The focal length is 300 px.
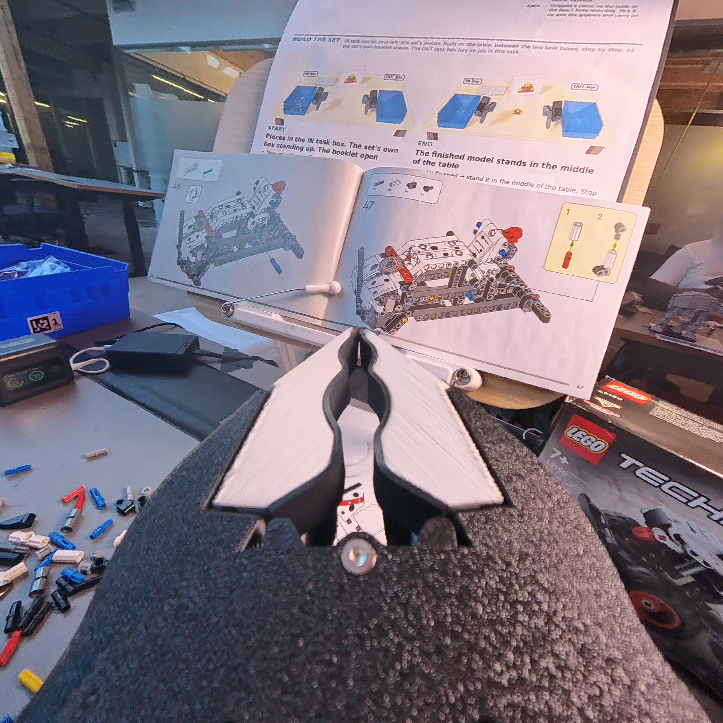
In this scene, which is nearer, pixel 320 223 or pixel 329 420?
pixel 329 420

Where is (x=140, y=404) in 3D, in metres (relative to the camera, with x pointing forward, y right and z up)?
(0.378, -0.275, -0.054)

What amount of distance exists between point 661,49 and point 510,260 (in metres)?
0.16

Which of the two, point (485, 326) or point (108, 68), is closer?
point (485, 326)

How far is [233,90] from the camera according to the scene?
274 mm

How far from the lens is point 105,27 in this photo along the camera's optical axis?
14.025 ft

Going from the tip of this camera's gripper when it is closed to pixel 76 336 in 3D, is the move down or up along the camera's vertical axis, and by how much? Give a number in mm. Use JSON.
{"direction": "up", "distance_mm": 27}

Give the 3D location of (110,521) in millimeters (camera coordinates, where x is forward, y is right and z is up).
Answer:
(244, -202, -129)

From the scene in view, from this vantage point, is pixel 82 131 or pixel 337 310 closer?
pixel 337 310

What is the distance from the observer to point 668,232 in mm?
2538

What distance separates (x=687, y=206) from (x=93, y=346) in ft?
12.94

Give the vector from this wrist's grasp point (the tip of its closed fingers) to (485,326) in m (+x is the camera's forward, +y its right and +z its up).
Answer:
(0.055, 0.085, 0.009)

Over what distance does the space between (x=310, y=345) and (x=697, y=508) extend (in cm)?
28.0

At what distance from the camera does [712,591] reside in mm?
191

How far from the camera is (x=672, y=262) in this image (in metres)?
1.78

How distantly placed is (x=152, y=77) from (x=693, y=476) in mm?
6845

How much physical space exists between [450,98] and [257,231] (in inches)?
6.97

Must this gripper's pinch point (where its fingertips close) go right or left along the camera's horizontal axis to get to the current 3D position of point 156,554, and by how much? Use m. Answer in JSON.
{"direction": "left", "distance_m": 0.038}

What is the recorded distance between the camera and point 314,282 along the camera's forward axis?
23.5 cm

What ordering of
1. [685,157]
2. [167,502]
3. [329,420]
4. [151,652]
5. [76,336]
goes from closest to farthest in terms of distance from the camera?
[151,652]
[167,502]
[329,420]
[76,336]
[685,157]

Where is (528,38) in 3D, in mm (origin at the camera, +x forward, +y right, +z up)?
(216, 119, 230)

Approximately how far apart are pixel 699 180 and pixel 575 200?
371.6 cm

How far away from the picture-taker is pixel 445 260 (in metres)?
0.21

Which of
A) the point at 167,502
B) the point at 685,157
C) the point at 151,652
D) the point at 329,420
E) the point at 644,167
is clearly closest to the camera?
the point at 151,652

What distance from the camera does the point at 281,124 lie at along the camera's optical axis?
0.26 meters

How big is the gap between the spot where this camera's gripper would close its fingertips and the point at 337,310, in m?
0.09

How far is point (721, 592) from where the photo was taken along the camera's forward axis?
0.19 m
